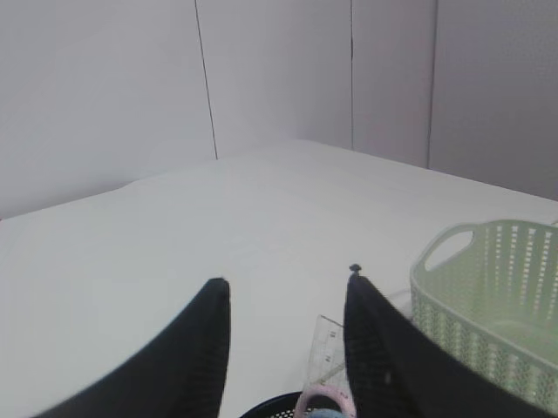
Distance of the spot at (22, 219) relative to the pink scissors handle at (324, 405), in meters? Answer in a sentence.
Measured in 3D, the distance from the pink scissors handle at (324, 405) to the spot at (22, 219) is 0.671 meters.
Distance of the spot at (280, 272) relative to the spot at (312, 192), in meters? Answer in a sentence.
Measured in 3D, the distance from the spot at (312, 192) to the spot at (280, 272) is 0.237 meters.
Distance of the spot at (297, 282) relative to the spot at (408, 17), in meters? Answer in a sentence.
Measured in 3D, the distance from the spot at (408, 17) to the spot at (297, 282) is 0.873 meters.
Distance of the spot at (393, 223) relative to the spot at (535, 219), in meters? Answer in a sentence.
Measured in 3D, the distance from the spot at (535, 219) to the spot at (393, 223) is 0.180 meters.
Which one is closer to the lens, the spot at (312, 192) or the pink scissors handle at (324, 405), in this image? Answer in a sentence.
Of the spot at (312, 192) and the pink scissors handle at (324, 405), the lower depth value goes to the pink scissors handle at (324, 405).
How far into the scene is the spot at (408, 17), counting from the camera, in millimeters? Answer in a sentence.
The spot at (408, 17) has a depth from the camera of 1085 millimeters.
